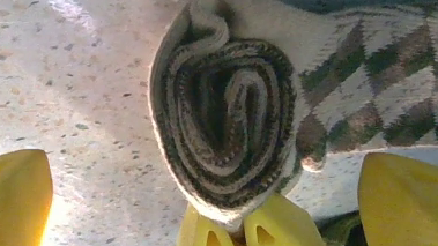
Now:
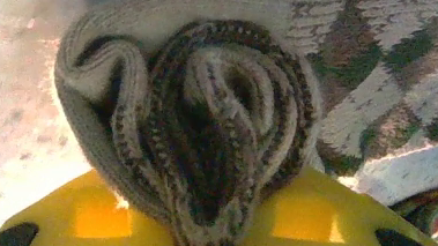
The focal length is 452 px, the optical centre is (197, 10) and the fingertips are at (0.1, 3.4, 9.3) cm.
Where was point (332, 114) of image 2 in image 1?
[327, 99]
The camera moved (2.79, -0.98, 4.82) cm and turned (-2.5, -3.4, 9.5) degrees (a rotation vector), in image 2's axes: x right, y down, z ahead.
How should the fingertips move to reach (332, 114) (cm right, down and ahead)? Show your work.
In image 1: (327, 99)
Lens distortion: small
With the camera's turn undone = (327, 99) rotated by (2.5, 3.4, -9.5) degrees = (367, 55)
Disparity in y = 55 - 114 = -59 px
Pixels from centre = 55 - 10 = 45 px
Depth = (focal length × move down - pixels from centre × move ahead) / disparity = (452 × (-0.98) - 45 × 4.82) / (-59) = (-442.96 - 216.9) / (-59) = -659.86 / (-59) = 11.2 cm
Right of the camera = (x - centre x) × depth / focal length = (332 - 197) × 11.2 / 452 = 3.3 cm
Down from the camera = (y - centre y) × depth / focal length = (114 - 10) × 11.2 / 452 = 2.6 cm
Offset = (right, down, depth) - fingertips = (3.3, 2.6, 11.2) - (0.1, 3.4, 9.3) = (3.2, -0.8, 1.9) cm
Would closing now pinch that exact spot? no
